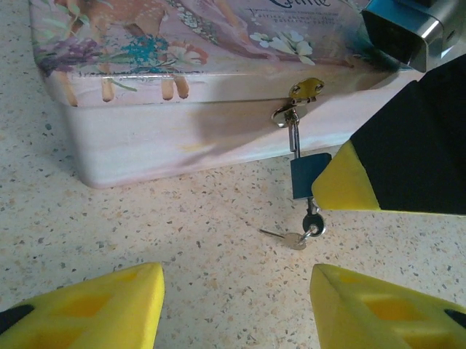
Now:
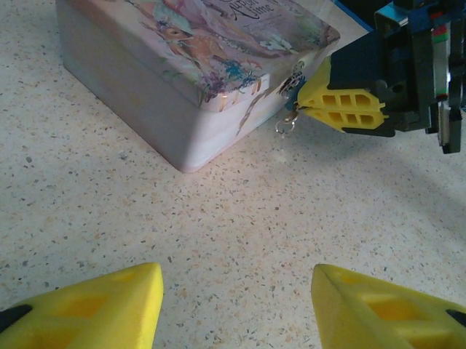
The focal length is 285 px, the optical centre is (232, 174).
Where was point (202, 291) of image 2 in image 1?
[235, 283]
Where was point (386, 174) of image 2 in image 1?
hidden
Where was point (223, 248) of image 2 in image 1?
[259, 234]
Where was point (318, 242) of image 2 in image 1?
[369, 232]
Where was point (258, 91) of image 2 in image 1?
moved
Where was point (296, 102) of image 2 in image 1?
moved
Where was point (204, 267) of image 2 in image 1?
[237, 255]
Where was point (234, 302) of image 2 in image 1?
[271, 297]
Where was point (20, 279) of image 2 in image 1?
[35, 258]
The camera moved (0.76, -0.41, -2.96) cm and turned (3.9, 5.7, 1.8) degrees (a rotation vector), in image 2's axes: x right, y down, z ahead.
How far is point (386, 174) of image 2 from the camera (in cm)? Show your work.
Match in image 1: hidden, so can't triangulate
Depth ~ 33.9 cm
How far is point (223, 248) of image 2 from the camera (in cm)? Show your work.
Match in image 1: (259, 234)
Lens distortion: small
Corrected for the turn = (259, 234) rotated by (-3.9, -5.7, -1.8) degrees = (233, 254)
Shift in x = 233 - 223 = 10 px
Pixels from centre = 233 - 232 = 1 px
Depth = (focal length * move right - pixels from centre * move ahead) / shift = (285 * 0.76 - 1 * (-2.96)) / 10 = (216.6 - (-2.96)) / 10 = 219.56 / 10 = 22.0 cm
